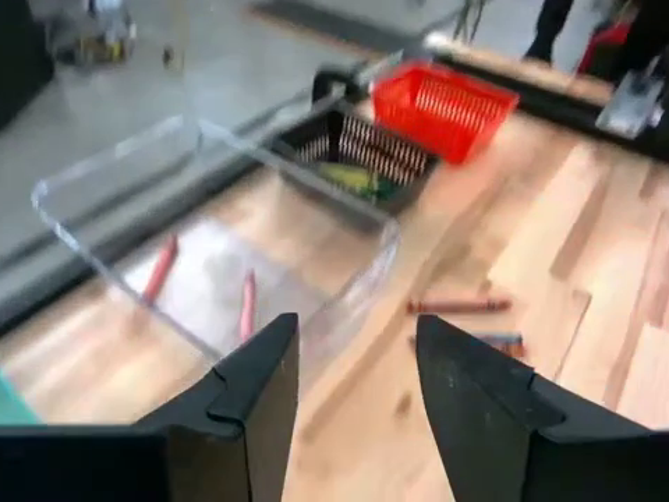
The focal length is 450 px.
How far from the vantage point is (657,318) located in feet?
1.325

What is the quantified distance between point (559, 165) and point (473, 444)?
0.563 m

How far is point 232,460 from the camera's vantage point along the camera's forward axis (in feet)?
0.164

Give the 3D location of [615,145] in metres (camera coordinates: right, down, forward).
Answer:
(0.366, -0.137, 0.598)

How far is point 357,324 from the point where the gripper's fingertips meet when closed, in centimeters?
27.3

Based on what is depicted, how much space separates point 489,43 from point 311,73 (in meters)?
1.232

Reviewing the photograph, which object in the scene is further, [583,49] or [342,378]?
[583,49]

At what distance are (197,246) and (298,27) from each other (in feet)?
9.892

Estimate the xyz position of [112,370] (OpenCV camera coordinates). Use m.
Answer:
(-0.169, 0.091, 0.335)

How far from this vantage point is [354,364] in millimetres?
353

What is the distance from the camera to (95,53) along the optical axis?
8.330 ft

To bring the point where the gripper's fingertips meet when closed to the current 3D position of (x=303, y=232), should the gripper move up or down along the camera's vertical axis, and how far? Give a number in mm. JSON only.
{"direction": "up", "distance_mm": 39}

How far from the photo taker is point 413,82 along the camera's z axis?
2.048 feet

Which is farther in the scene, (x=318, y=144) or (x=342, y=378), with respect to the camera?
(x=318, y=144)

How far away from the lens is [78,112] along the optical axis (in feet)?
7.052

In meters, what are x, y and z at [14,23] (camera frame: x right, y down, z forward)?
(-1.472, -1.049, 2.013)

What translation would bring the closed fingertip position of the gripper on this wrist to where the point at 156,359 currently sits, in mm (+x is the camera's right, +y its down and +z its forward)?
(-144, 64, 235)

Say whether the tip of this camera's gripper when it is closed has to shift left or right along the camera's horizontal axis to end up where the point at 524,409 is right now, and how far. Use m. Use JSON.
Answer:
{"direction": "right", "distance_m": 0.020}

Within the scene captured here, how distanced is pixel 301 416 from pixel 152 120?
2149 millimetres

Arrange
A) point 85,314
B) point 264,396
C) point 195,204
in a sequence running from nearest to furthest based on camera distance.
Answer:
1. point 264,396
2. point 85,314
3. point 195,204

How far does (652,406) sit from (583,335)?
6.9 cm

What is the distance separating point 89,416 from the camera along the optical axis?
1.016 feet

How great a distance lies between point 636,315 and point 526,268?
9.9 cm

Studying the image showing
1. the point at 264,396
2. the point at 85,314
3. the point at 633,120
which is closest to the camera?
the point at 264,396

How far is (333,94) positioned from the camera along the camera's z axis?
2.092 feet

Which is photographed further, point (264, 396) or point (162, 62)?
point (162, 62)

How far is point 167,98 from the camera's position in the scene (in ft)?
7.559
